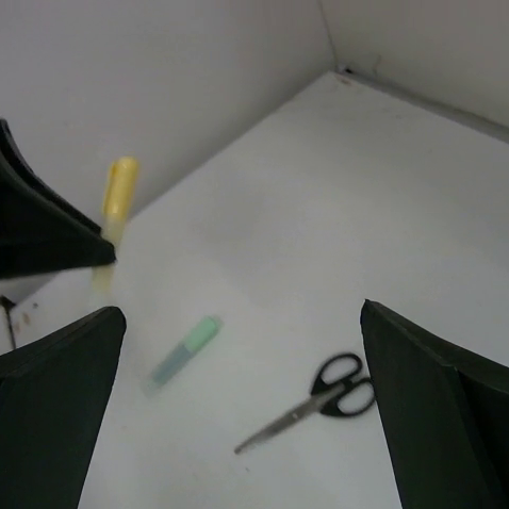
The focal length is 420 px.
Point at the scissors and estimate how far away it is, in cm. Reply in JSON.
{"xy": [326, 393], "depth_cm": 42.0}
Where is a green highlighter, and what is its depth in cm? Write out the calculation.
Position in the image: (206, 330)
Edge pixels: (151, 384), (218, 318)
Size in pixels = √((218 - 151)² + (384 - 318)²) = 94 px
Real size ≈ 11.1 cm
Distance from the camera = focal length × real size / size in pixels = 420 × 11.1 / 94 = 49.6 cm
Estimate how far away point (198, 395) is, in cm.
47.5
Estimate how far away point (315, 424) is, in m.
0.41
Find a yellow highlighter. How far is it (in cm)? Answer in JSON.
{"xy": [122, 175], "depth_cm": 28.4}
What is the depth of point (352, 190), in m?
0.57
